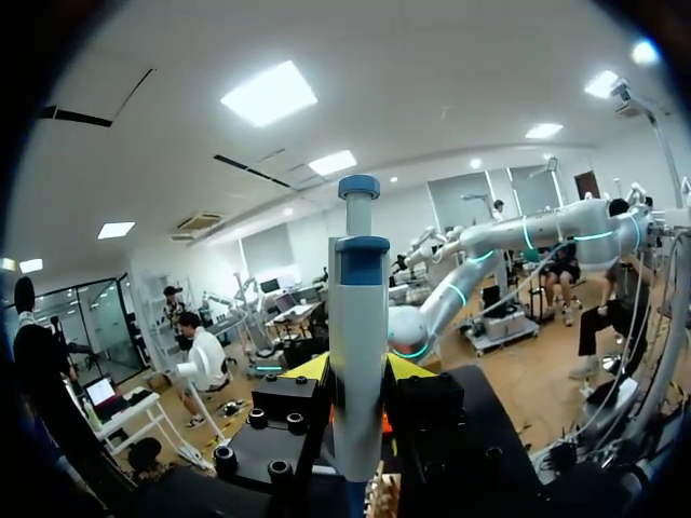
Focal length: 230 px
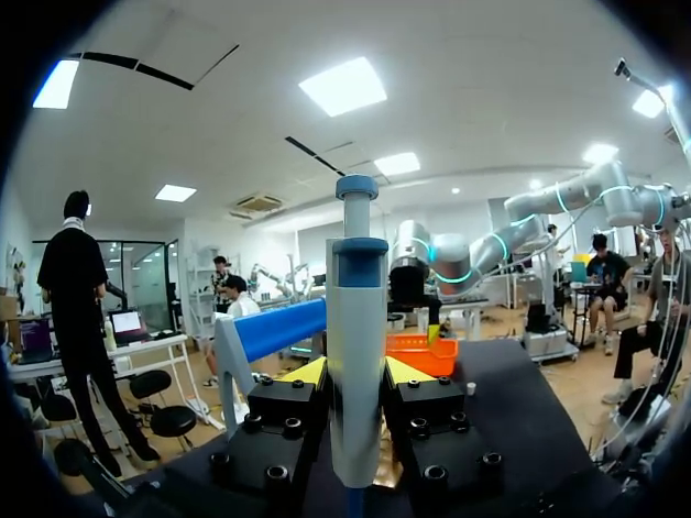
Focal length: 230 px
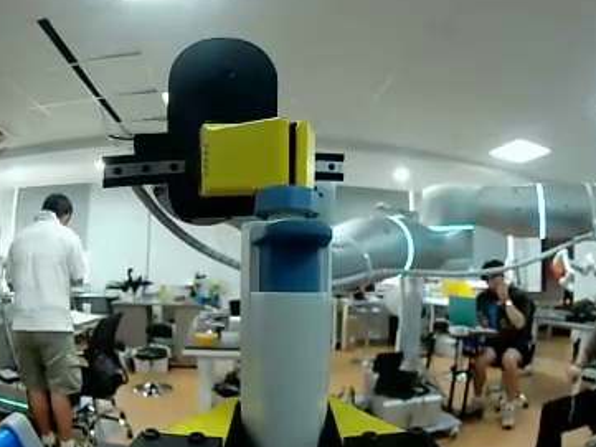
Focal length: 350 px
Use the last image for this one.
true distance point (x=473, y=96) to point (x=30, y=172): 5.59 metres.
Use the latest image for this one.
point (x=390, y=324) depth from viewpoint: 4.82 metres.
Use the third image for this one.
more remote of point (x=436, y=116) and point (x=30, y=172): Point (x=30, y=172).
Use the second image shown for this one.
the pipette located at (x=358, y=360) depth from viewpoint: 0.08 metres.
